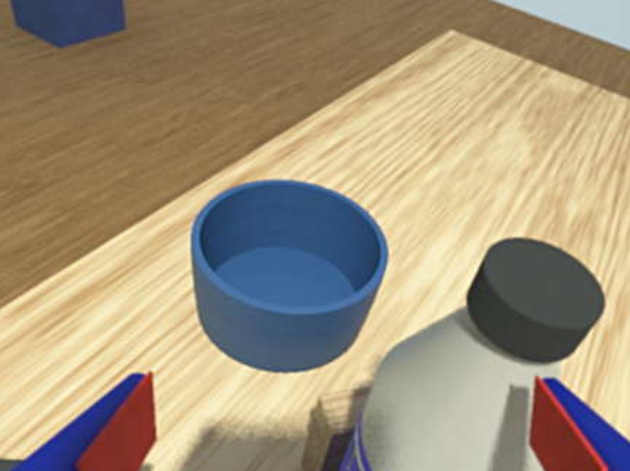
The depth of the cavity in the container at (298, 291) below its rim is 5.4 centimeters.
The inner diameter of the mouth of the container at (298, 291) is 10.6 centimeters.
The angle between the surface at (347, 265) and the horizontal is 84 deg.
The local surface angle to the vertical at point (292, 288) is 90 deg.
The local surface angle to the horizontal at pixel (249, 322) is 88 deg.
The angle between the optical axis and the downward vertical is 49 deg.
